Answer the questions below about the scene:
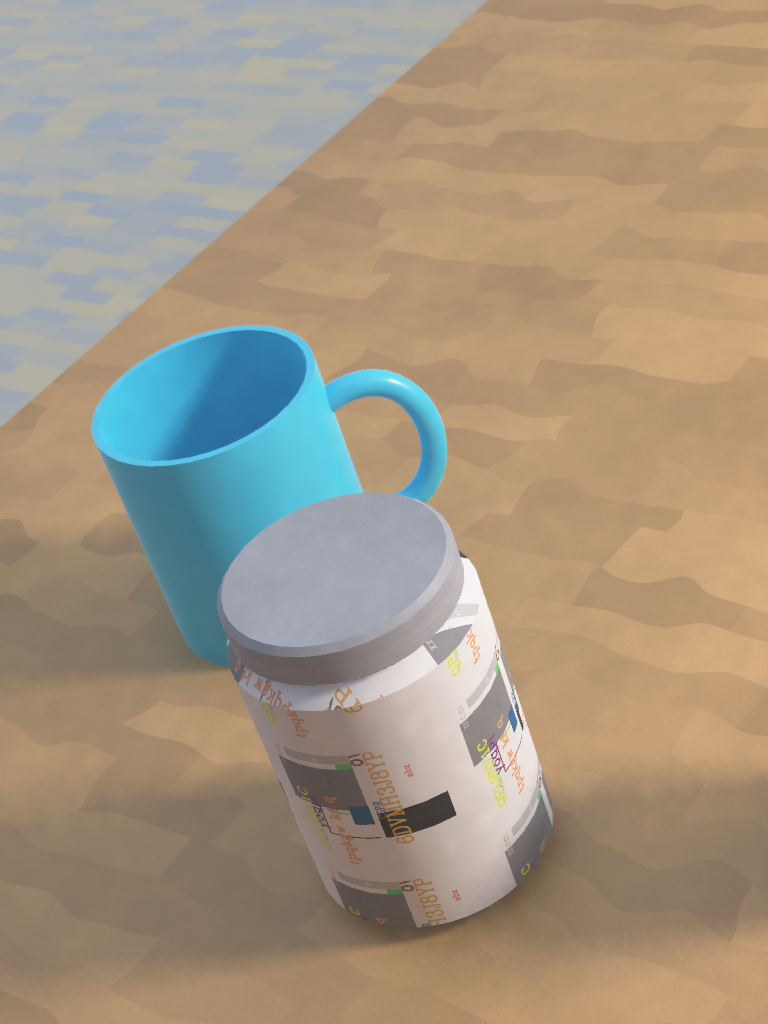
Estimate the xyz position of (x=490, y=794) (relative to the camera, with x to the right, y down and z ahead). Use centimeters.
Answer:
(3.2, 8.4, 60.9)

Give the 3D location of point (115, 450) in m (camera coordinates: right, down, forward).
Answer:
(-0.099, -0.023, 0.753)

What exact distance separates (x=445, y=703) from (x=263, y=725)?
0.181 ft

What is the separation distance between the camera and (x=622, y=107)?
103.1 centimetres

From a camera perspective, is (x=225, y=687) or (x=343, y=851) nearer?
(x=343, y=851)

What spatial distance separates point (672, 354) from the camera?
84.6 centimetres

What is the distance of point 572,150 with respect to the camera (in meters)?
1.01

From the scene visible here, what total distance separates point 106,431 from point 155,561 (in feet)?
0.17

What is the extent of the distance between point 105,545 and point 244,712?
14.1cm

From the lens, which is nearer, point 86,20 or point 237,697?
point 237,697

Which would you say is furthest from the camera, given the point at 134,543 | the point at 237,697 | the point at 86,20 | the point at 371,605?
the point at 86,20

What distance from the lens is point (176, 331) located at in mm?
979

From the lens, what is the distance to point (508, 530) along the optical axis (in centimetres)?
78.4

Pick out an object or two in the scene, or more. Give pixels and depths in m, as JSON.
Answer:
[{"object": "jar", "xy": [386, 708], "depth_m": 0.575}]

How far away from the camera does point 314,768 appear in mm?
594

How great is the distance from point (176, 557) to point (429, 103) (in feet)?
1.46

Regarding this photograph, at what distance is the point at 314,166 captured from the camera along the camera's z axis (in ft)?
3.53

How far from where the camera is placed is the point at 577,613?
28.90 inches
